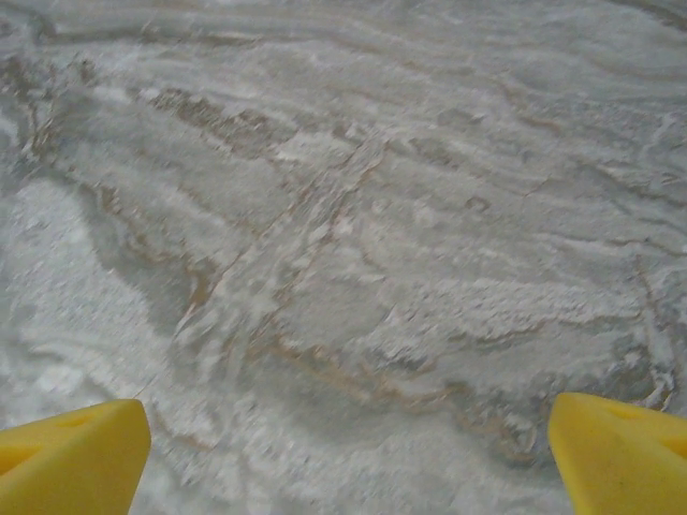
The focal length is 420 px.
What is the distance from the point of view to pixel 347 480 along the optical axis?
7.60 inches

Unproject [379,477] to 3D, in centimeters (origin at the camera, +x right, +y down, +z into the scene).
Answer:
(1.6, 10.2, 19.3)

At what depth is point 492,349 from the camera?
0.222m

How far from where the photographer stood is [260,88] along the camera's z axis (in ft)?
1.082

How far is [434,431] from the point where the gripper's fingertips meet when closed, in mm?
127

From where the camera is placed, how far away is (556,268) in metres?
0.244

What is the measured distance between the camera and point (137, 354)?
225 millimetres

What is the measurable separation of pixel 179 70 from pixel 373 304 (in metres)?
0.261

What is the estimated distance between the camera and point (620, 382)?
211 millimetres

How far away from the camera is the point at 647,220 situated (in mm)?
260

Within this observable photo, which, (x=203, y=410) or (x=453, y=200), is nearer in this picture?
(x=203, y=410)

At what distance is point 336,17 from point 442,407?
340 mm

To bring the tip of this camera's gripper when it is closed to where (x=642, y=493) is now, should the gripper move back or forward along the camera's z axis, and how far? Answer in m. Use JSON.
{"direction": "back", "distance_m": 0.027}

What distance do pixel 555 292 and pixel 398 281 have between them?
8.9 centimetres

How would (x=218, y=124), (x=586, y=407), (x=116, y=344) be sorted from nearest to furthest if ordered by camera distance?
1. (x=586, y=407)
2. (x=116, y=344)
3. (x=218, y=124)

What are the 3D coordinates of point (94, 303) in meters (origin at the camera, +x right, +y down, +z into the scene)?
(-0.145, 0.026, 0.241)

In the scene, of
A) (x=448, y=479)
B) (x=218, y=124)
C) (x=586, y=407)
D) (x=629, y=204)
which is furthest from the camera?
(x=218, y=124)

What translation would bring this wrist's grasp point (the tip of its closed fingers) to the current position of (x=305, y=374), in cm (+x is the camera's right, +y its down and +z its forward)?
(-2.2, 2.5, 12.4)

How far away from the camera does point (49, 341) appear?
0.230 metres

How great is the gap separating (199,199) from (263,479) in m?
0.175

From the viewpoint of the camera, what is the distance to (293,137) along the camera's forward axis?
0.990 feet

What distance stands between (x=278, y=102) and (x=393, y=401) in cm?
23.4

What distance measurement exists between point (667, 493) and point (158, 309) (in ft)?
0.769

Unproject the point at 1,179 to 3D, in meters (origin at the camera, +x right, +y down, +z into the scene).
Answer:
(-0.240, -0.055, 0.290)

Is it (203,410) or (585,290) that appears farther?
(585,290)

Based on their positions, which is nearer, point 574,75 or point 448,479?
point 448,479

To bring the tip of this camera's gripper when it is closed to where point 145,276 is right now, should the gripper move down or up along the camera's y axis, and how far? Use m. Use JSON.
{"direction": "up", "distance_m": 0.024}
